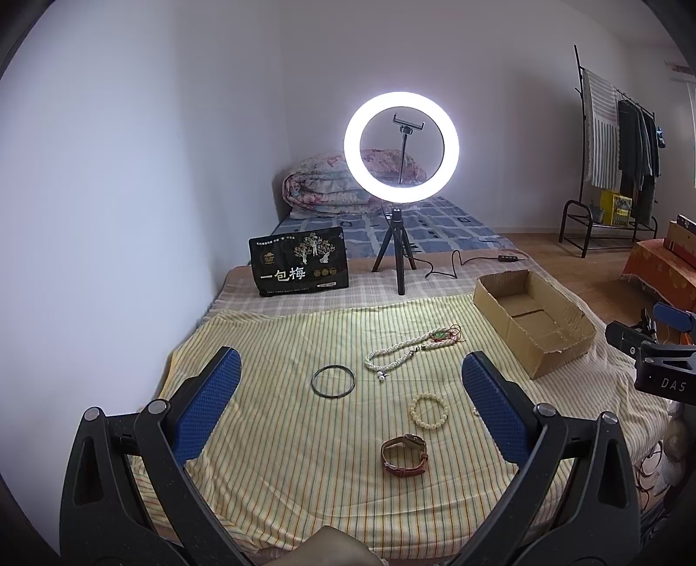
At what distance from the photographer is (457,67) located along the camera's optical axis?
4.417ft

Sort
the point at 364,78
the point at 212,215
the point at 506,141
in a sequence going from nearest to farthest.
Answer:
the point at 212,215 → the point at 364,78 → the point at 506,141

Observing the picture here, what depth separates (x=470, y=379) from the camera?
97 millimetres

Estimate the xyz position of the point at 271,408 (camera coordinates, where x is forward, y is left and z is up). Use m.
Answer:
(0.358, 0.117, -0.202)

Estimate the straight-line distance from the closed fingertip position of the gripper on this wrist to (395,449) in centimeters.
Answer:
26.0

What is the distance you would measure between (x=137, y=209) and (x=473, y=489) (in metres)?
0.668

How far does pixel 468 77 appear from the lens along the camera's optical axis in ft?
4.521

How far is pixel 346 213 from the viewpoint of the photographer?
1.368 meters

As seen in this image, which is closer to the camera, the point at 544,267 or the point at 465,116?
the point at 544,267

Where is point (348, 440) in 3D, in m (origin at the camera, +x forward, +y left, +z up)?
(0.311, 0.001, -0.222)

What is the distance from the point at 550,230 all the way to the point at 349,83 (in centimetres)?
205.0

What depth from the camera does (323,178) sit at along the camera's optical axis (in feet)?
4.207

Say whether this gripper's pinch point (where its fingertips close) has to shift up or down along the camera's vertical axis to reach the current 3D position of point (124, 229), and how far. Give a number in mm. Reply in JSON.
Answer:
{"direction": "up", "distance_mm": 113}

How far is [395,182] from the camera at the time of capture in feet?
1.953

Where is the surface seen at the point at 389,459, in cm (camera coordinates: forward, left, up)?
(28.0, -5.1, -23.5)

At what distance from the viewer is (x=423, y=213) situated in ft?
4.388

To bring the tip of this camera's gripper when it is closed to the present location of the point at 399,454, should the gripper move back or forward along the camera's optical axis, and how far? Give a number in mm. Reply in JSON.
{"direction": "forward", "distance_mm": 155}

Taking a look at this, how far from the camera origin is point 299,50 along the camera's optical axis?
1.308 m

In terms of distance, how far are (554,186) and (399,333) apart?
2233 mm

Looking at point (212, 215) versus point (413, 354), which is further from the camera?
point (212, 215)

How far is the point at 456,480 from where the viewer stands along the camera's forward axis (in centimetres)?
23.4

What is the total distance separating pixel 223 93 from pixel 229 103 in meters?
0.052

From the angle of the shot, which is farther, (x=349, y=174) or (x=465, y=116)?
(x=465, y=116)

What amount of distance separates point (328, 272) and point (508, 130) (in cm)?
187.4

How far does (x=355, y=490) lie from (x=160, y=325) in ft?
1.468

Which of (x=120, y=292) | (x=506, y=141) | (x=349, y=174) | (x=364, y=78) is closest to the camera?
(x=120, y=292)

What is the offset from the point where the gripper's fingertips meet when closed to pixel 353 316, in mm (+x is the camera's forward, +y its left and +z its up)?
(431, -9, -53)
